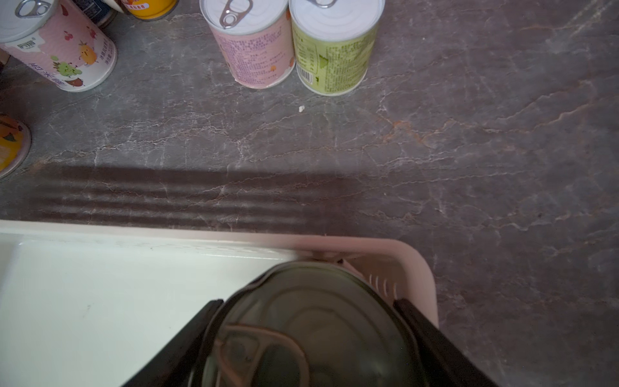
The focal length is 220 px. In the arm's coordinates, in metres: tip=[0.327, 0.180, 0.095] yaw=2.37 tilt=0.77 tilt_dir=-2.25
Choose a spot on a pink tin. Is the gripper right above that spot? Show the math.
Pink tin: pixel (250, 26)
Going straight down, the gripper lands at: (306, 313)
Gap right in the picture ≈ -0.048 m
Gap up in the picture ≈ 0.187 m
Picture right, in the arm's axes = (cos(yaw), sin(yaw)) = (cos(2.37), sin(2.37)) = (-0.717, 0.697)
Picture up, in the arm's axes = (-sin(yaw), cos(yaw)) = (-0.697, -0.717)
Move = gap right × picture right + gap up × picture up = -0.048 × (-0.717, 0.697) + 0.187 × (-0.697, -0.717) = (-0.096, -0.168) m
New position = tip + move = (0.327, 0.180) + (-0.096, -0.168) = (0.231, 0.012) m
Length of the move = √((-0.096)² + (-0.168)²) = 0.193 m
Lined up (within 0.02 m)? 0.193 ≥ 0.02, so no
